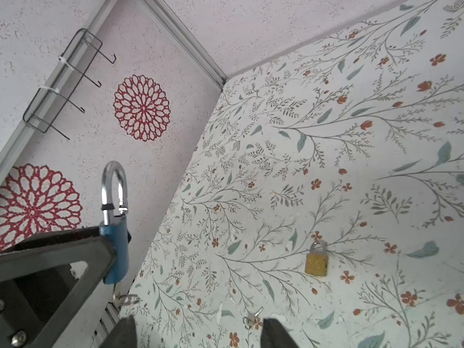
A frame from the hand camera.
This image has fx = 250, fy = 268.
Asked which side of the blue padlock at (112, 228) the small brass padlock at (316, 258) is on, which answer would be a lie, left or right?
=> left
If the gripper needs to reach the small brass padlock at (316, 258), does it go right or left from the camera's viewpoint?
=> right
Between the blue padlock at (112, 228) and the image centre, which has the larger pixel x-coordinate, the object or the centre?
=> the centre
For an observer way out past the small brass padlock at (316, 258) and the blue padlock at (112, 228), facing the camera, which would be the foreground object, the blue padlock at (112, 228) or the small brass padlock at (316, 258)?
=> the small brass padlock
